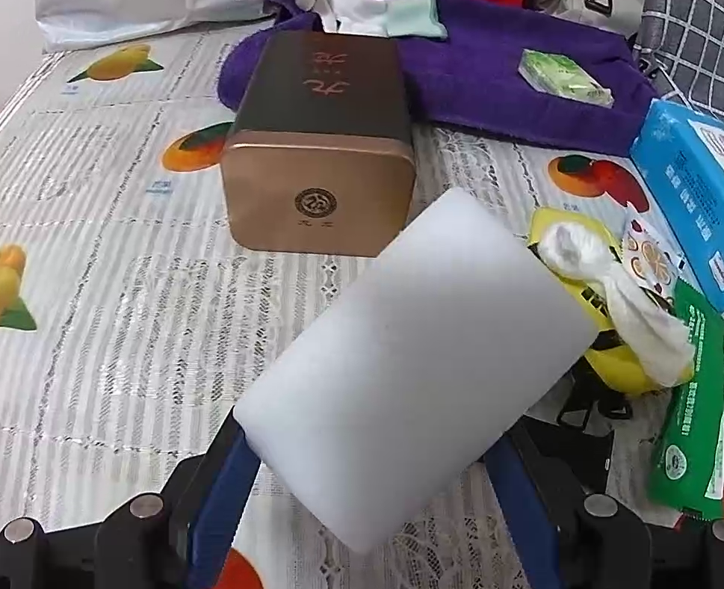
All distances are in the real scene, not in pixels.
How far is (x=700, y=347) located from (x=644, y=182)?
15.7 centimetres

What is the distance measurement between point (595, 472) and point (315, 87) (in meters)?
0.212

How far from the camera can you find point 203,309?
197 mm

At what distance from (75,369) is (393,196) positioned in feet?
0.521

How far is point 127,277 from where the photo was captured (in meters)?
0.203

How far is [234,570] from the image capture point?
0.444 ft

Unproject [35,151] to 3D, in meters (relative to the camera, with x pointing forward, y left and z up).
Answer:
(0.256, 0.233, 0.102)

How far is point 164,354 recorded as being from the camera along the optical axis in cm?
18.1

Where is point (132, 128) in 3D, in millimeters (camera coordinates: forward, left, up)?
(272, 157, 113)

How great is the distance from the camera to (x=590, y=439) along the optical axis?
173 millimetres

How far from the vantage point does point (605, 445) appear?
172mm

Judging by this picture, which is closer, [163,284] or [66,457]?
[66,457]

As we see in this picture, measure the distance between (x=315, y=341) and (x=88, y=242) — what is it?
181 millimetres

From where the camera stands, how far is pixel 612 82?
35.8cm

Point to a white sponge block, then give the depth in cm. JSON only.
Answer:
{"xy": [418, 369], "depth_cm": 9.5}

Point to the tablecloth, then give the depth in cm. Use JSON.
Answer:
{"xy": [80, 303], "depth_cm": 19.1}

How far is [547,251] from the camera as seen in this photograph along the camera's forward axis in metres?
0.186

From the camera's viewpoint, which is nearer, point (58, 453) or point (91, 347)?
point (58, 453)

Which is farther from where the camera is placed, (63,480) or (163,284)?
(163,284)
